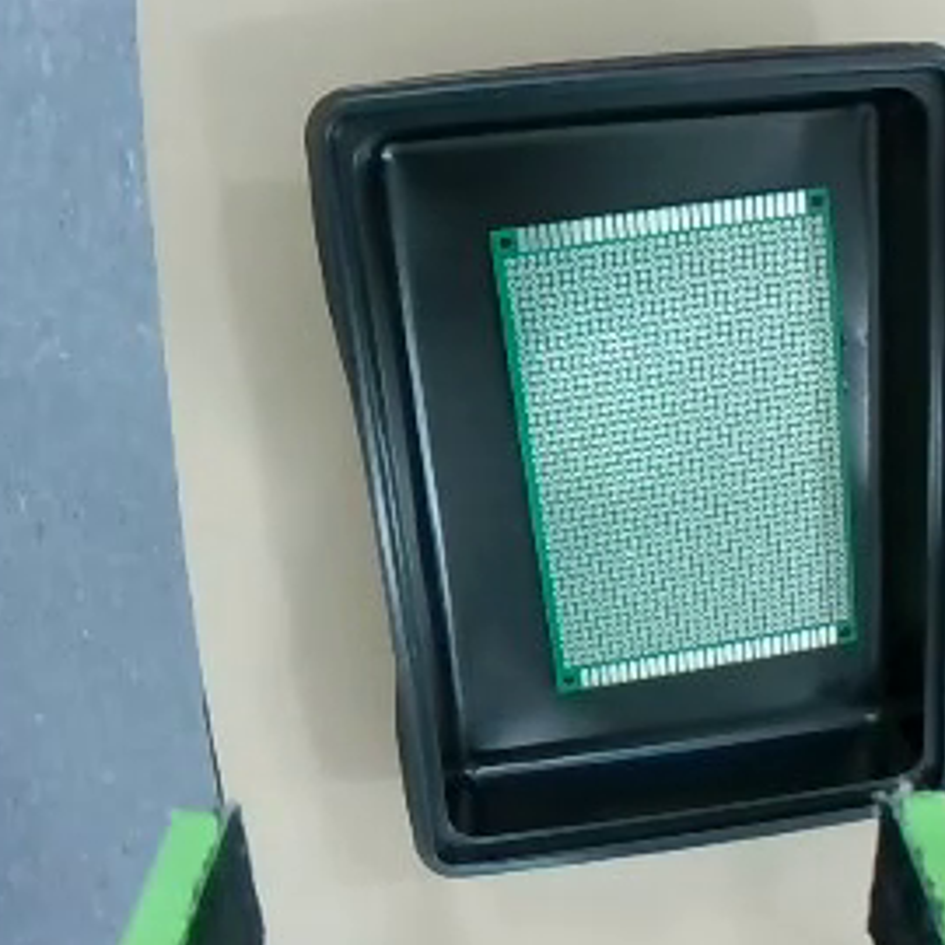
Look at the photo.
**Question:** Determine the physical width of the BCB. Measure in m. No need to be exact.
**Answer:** 0.08 m

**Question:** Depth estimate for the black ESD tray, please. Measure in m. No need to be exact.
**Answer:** 0.26 m

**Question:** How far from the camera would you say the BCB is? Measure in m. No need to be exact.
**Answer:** 0.30 m

